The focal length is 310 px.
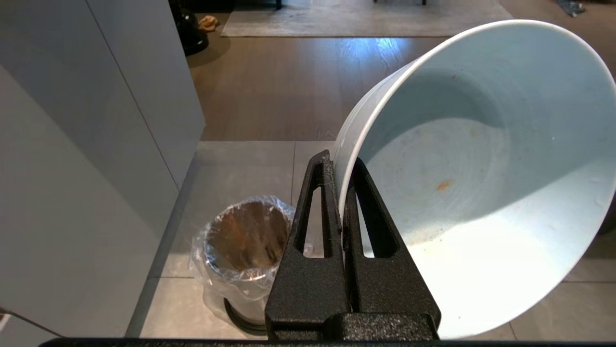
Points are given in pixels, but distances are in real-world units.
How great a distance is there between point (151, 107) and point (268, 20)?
1601 millimetres

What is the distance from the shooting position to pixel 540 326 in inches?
32.75

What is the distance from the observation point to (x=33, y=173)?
1.589ft

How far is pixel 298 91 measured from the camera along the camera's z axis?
1575mm

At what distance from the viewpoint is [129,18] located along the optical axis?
0.72 metres

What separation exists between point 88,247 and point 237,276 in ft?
0.97

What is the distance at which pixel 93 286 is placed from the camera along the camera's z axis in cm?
62.3

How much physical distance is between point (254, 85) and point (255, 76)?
0.280 ft

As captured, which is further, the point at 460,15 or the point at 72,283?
the point at 460,15

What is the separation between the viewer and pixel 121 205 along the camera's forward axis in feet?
2.35

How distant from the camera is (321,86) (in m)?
1.60

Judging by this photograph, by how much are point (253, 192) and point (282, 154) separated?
0.722 ft

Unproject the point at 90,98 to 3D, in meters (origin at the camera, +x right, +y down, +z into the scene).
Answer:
(-0.421, -0.156, 0.602)

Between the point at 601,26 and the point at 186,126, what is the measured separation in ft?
9.47

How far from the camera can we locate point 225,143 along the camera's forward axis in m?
1.32

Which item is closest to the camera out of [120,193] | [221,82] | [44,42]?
[44,42]

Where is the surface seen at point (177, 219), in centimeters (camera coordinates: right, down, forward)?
(-44.5, 13.8, 106.7)

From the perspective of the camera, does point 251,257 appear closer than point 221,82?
Yes

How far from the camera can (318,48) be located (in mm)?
1872

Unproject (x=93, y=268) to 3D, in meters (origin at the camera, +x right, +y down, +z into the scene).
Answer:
(-0.429, 0.180, 0.622)

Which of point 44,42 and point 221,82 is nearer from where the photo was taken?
point 44,42

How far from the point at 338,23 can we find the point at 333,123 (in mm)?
1088

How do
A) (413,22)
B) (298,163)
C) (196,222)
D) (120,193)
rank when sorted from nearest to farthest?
1. (120,193)
2. (196,222)
3. (298,163)
4. (413,22)
